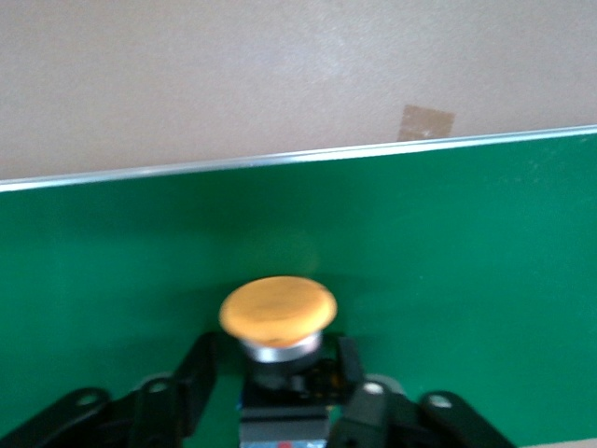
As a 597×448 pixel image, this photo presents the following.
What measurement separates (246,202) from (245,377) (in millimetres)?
67

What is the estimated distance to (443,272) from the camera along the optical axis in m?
0.148

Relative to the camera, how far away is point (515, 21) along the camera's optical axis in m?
0.188

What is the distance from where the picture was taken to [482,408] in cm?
16.6

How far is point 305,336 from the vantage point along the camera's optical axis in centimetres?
12.6

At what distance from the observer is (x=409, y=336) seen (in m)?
0.155

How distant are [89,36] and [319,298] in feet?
0.558

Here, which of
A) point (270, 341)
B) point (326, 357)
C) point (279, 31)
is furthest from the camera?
point (279, 31)

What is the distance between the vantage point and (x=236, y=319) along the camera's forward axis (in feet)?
0.416

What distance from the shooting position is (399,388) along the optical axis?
0.159m

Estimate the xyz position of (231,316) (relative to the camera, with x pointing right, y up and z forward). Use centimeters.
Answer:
(-2.5, -3.2, 12.8)

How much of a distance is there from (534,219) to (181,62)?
179mm

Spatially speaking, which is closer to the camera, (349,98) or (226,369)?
(226,369)

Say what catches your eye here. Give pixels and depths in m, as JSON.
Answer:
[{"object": "belt", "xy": [466, 279], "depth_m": 0.150}]

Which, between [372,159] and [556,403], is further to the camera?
[556,403]

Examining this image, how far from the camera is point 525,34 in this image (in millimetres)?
190

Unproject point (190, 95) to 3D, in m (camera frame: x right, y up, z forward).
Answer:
(-0.058, 0.068, 0.188)

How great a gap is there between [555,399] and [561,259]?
2.80 inches
